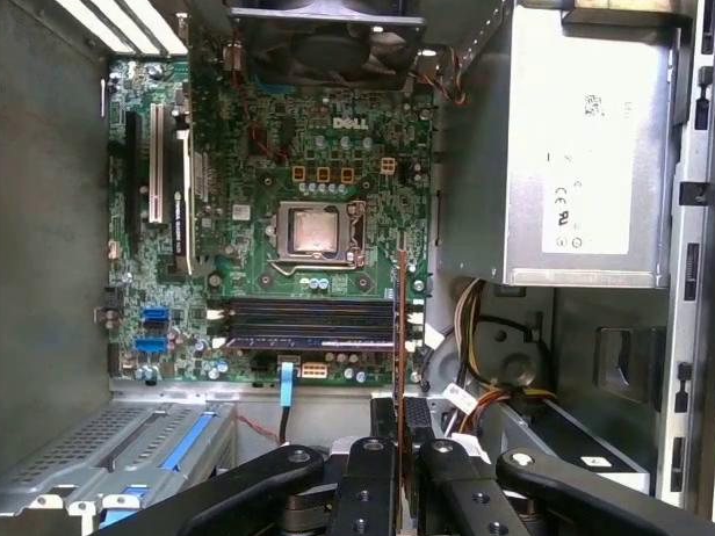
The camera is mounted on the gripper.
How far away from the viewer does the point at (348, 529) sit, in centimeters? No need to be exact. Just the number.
8
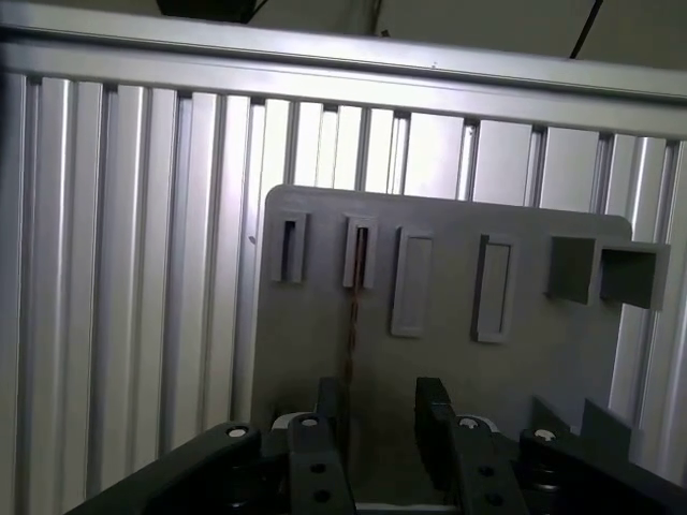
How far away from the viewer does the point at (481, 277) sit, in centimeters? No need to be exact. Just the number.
23
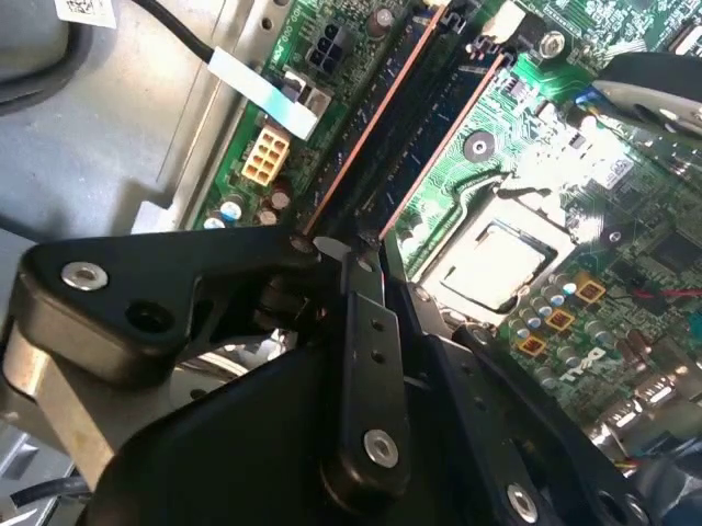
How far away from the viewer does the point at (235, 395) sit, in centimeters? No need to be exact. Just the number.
7
